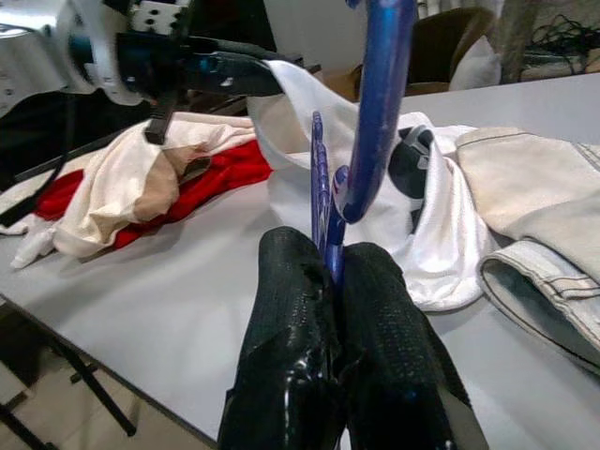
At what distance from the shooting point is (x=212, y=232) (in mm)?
449

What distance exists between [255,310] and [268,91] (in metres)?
0.22

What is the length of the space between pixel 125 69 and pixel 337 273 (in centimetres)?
23.5

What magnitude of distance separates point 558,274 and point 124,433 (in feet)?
4.00

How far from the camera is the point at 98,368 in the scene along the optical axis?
0.997 ft

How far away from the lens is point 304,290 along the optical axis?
67 millimetres

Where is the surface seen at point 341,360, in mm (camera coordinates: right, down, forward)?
(7, 23, 63)

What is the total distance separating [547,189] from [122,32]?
1.104 ft

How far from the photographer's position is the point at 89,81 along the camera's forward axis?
10.43 inches

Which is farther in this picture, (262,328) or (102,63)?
(102,63)

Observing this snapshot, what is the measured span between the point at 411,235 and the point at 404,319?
238 mm

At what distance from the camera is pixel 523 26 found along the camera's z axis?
1102mm

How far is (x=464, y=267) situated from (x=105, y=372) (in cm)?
28.5

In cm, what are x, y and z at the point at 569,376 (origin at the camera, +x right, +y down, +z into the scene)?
(13.4, 7.6, 19.0)

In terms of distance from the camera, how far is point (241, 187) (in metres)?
0.54

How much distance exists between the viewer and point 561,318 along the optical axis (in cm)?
20.5

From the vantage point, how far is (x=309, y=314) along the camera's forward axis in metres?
0.06

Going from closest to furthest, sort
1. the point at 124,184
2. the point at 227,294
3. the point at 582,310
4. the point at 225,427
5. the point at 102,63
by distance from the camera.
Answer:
the point at 225,427
the point at 582,310
the point at 102,63
the point at 227,294
the point at 124,184

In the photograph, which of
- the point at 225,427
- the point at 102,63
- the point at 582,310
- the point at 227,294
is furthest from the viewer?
the point at 227,294

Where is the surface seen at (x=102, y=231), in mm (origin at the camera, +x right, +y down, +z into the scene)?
(-249, 11, 483)

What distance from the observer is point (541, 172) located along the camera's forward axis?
0.32 m

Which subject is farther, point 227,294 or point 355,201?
point 227,294

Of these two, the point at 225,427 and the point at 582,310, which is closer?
the point at 225,427
